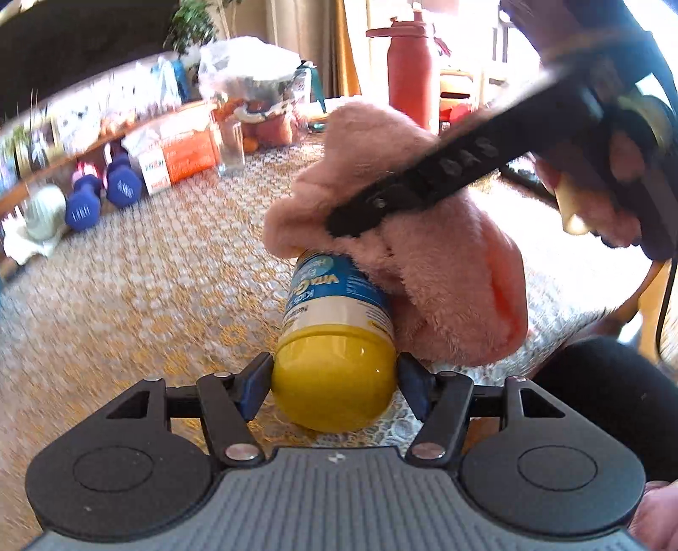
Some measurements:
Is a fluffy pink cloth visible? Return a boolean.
True
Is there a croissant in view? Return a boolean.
False
